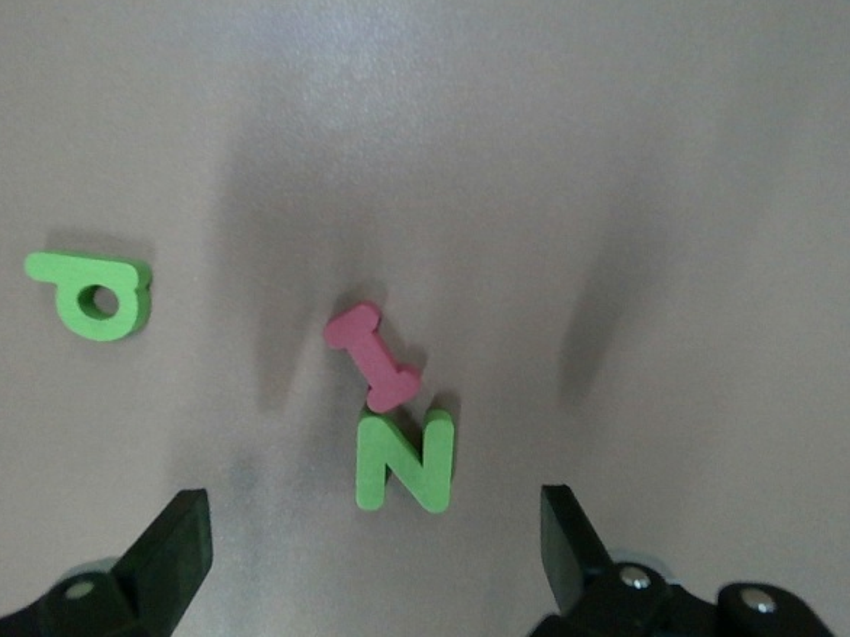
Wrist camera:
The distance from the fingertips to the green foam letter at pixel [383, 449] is 0.014 meters.
